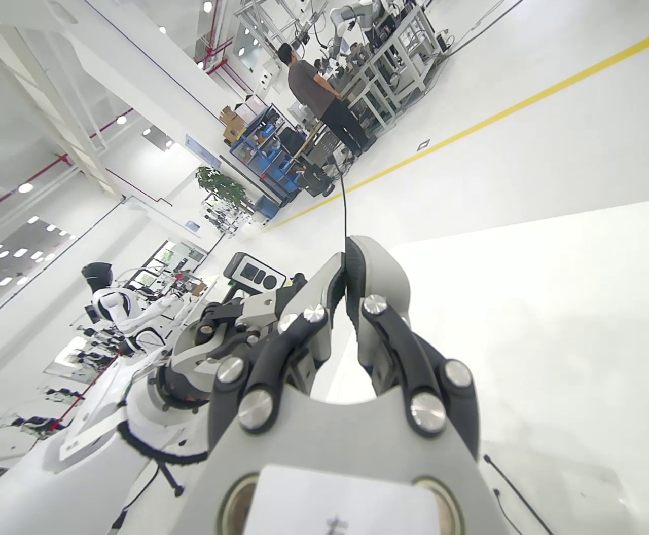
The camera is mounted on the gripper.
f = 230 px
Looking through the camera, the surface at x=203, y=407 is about 0.21 meters away.
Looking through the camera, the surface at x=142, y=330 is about 2.12 meters away.
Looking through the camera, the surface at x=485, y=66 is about 2.49 meters away.
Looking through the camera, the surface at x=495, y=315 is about 0.29 meters away.
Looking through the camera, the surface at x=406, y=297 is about 0.10 meters away.
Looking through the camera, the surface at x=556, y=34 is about 1.91 meters away.
